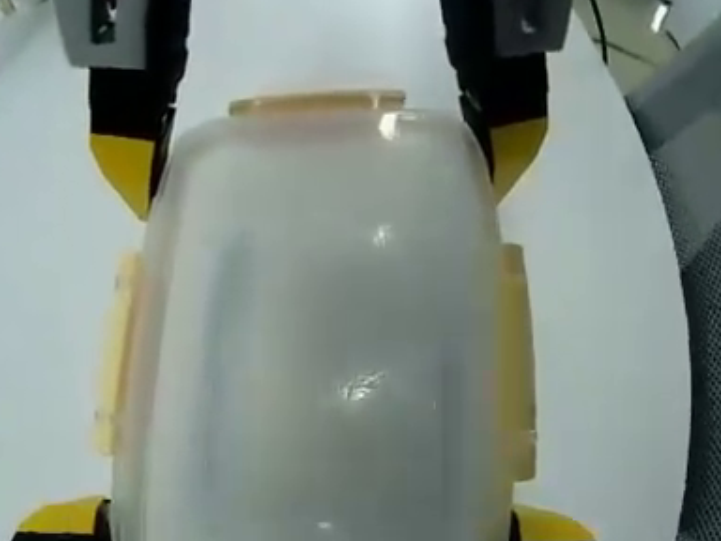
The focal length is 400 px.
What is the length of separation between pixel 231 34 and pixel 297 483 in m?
0.312

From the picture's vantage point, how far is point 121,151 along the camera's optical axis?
9.3 cm

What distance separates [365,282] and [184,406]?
6.7 centimetres

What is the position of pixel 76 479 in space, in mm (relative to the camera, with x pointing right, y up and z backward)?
(-143, -103, -143)

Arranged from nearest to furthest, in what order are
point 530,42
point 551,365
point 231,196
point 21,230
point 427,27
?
point 530,42, point 231,196, point 551,365, point 21,230, point 427,27

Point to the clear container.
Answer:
(318, 393)

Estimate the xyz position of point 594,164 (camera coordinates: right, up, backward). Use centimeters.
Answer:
(14.5, 6.9, -21.0)

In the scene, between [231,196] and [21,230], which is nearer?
[231,196]

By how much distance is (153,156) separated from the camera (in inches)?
3.86

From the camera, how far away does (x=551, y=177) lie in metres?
0.204

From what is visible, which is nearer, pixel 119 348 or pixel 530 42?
pixel 530 42

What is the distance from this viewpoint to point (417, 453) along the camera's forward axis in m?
0.101

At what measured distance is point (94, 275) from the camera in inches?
7.36

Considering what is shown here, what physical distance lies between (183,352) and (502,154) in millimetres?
116

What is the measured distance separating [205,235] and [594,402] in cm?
18.1

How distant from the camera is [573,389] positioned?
16.0 centimetres

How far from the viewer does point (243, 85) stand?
23.7 centimetres

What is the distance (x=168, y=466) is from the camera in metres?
0.097
